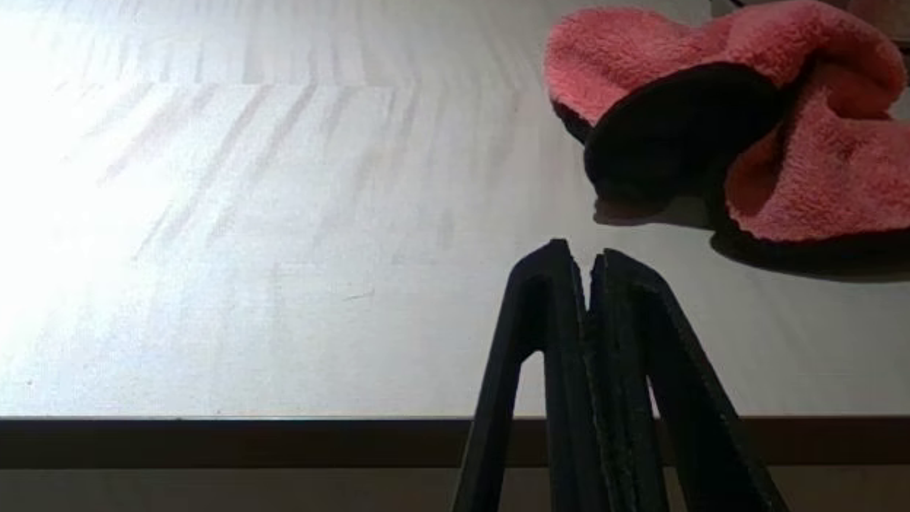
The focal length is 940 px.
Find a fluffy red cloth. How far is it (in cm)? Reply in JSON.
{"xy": [731, 110], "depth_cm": 30.6}
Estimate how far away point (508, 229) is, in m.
0.320
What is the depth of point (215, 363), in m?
0.260
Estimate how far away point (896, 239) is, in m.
0.309
